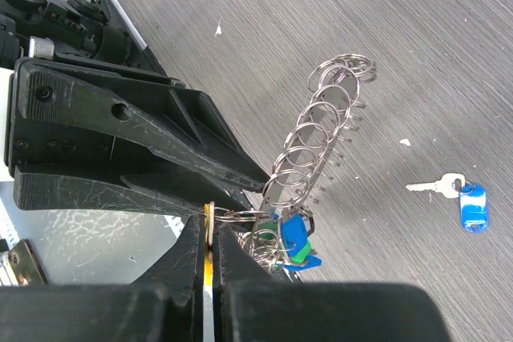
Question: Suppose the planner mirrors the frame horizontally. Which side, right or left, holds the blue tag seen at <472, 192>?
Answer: left

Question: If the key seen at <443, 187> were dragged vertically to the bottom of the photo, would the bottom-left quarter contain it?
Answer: no

